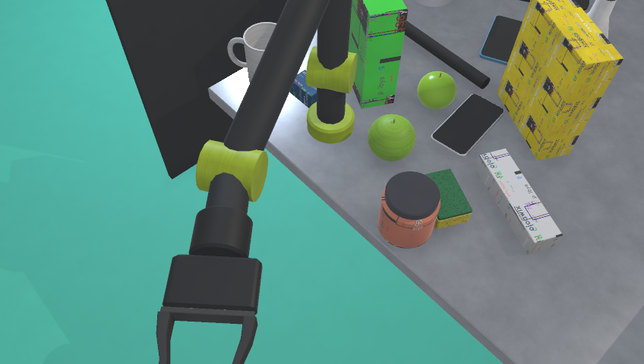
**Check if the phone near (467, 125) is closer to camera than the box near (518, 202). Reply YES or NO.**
NO

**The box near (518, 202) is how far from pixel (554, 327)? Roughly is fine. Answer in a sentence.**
The distance of pixel (554, 327) from the box near (518, 202) is about 196 millimetres.

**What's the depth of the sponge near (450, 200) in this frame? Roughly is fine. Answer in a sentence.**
The distance between the camera and the sponge near (450, 200) comes out to 872 millimetres.

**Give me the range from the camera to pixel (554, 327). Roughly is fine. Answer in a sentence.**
Pixel (554, 327) sits 783 millimetres from the camera.

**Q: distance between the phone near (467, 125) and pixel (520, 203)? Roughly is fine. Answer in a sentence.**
The vector from the phone near (467, 125) to pixel (520, 203) has a length of 198 millimetres.

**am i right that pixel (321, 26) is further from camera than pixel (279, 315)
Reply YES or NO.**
NO

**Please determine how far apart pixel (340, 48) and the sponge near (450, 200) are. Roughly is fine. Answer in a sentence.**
The vector from pixel (340, 48) to the sponge near (450, 200) has a length of 293 millimetres.

